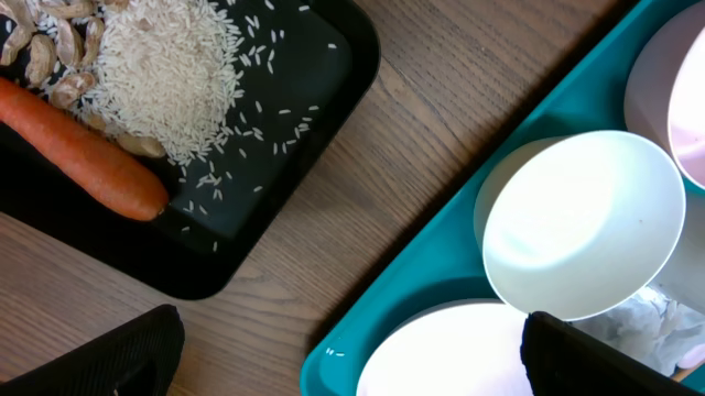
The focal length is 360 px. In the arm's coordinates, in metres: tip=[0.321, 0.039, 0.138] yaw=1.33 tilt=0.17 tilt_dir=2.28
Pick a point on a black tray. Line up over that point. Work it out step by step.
Black tray: pixel (165, 256)
Where the gripper would land: (330, 179)
Error right in the image ~ -0.107 m
Error up in the image ~ -0.046 m
Image right, in the arm's axes = (cos(yaw), sin(yaw)) = (cos(1.33), sin(1.33)) = (0.238, 0.971)
Image up, in the arm's axes = (-sin(yaw), cos(yaw)) = (-0.971, 0.238)
Move = error right * image right + error up * image up = -0.107 * (0.238, 0.971) + (-0.046) * (-0.971, 0.238) = (0.019, -0.115) m
Goal = tip + move = (0.321, 0.039) + (0.019, -0.115) = (0.340, -0.076) m
Distance to move = sqrt(0.019**2 + (-0.115)**2) = 0.117 m
Already lined up (within 0.02 m)? 0.117 >= 0.02, so no
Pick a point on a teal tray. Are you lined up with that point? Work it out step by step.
Teal tray: pixel (434, 274)
Where the gripper would land: (330, 179)
Error right in the image ~ 0.074 m
Error up in the image ~ -0.072 m
Image right, in the arm's axes = (cos(yaw), sin(yaw)) = (cos(1.33), sin(1.33)) = (0.238, 0.971)
Image up, in the arm's axes = (-sin(yaw), cos(yaw)) = (-0.971, 0.238)
Move = error right * image right + error up * image up = 0.074 * (0.238, 0.971) + (-0.072) * (-0.971, 0.238) = (0.088, 0.055) m
Goal = tip + move = (0.321, 0.039) + (0.088, 0.055) = (0.409, 0.094) m
Distance to move = sqrt(0.088**2 + 0.055**2) = 0.104 m
Lined up (within 0.02 m)? 0.104 >= 0.02, so no
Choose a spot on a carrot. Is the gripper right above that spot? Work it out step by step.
Carrot: pixel (114, 177)
Where the gripper would land: (330, 179)
Error right in the image ~ -0.121 m
Error up in the image ~ 0.010 m
Image right, in the arm's axes = (cos(yaw), sin(yaw)) = (cos(1.33), sin(1.33)) = (0.238, 0.971)
Image up, in the arm's axes = (-sin(yaw), cos(yaw)) = (-0.971, 0.238)
Move = error right * image right + error up * image up = -0.121 * (0.238, 0.971) + 0.010 * (-0.971, 0.238) = (-0.039, -0.115) m
Goal = tip + move = (0.321, 0.039) + (-0.039, -0.115) = (0.282, -0.076) m
Distance to move = sqrt((-0.039)**2 + (-0.115)**2) = 0.121 m
Lined up (within 0.02 m)? 0.121 >= 0.02, so no
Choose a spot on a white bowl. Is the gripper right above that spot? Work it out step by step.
White bowl: pixel (584, 227)
Where the gripper would land: (330, 179)
Error right in the image ~ 0.176 m
Error up in the image ~ -0.034 m
Image right, in the arm's axes = (cos(yaw), sin(yaw)) = (cos(1.33), sin(1.33)) = (0.238, 0.971)
Image up, in the arm's axes = (-sin(yaw), cos(yaw)) = (-0.971, 0.238)
Move = error right * image right + error up * image up = 0.176 * (0.238, 0.971) + (-0.034) * (-0.971, 0.238) = (0.075, 0.163) m
Goal = tip + move = (0.321, 0.039) + (0.075, 0.163) = (0.396, 0.202) m
Distance to move = sqrt(0.075**2 + 0.163**2) = 0.179 m
Lined up (within 0.02 m)? 0.179 >= 0.02, so no
